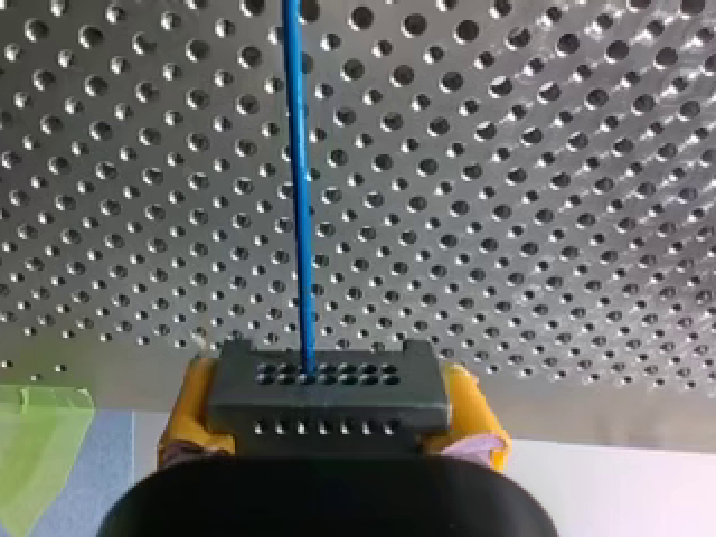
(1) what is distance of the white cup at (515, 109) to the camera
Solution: I don't see the white cup anywhere in the frame.
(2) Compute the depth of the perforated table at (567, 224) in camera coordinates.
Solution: 0.328m.
